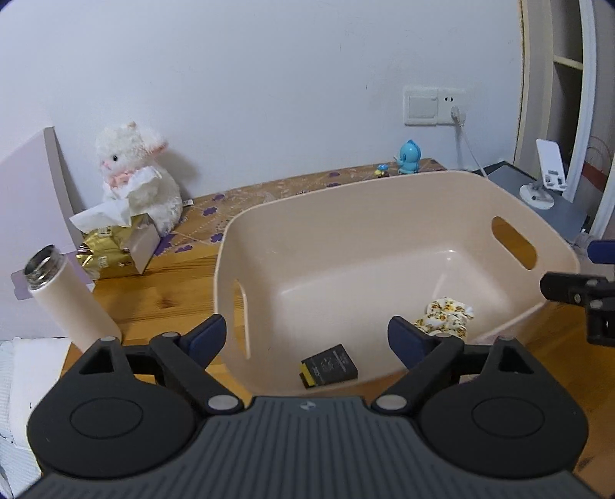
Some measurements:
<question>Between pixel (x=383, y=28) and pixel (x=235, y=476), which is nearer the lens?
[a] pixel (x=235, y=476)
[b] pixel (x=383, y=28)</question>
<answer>a</answer>
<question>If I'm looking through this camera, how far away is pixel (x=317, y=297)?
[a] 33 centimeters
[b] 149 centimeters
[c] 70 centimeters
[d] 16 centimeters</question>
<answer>a</answer>
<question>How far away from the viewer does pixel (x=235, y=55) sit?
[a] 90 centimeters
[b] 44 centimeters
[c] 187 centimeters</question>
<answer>b</answer>
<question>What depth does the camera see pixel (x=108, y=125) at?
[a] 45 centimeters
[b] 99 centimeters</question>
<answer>a</answer>
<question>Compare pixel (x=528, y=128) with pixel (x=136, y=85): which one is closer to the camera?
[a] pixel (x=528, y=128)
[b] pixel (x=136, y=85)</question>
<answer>b</answer>
